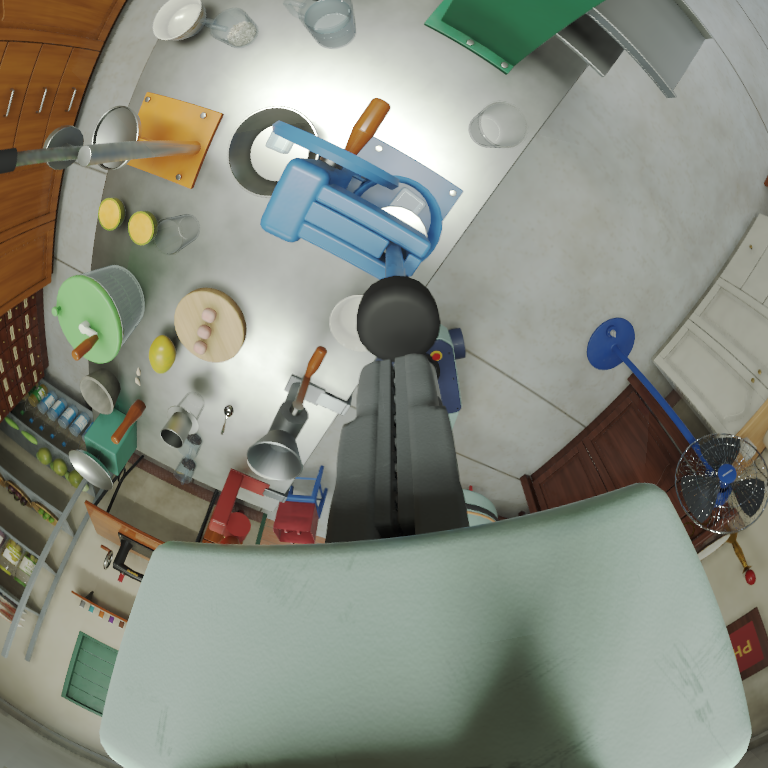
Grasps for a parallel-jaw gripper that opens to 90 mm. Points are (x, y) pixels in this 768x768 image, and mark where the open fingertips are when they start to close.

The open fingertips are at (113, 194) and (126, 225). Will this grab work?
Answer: Yes

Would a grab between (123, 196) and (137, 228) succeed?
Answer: No

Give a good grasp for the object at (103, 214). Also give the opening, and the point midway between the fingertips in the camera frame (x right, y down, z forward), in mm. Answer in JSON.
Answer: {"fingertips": [[114, 192], [120, 230]], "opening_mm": 90, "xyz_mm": [-580, -376, 507]}

